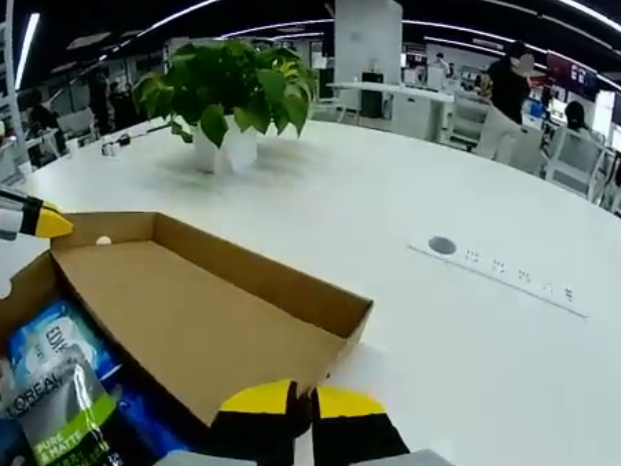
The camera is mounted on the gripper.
Query: How much further from the lens than the wide white table at x=520, y=371 is the potted green plant at x=231, y=90?
Result: 0.263 meters
Query: How much further from the lens than the flat socket plate at x=499, y=268 is the surface at x=495, y=200?
Result: 0.180 meters
Query: How much further from the lens than the surface at x=520, y=206 is the surface at x=131, y=58?
Result: 4.085 meters
Query: How much further from the lens than the surface at x=278, y=83 is the surface at x=338, y=54?
Result: 4.375 meters
Query: Say the depth of the surface at x=359, y=408.
Result: 0.081 meters
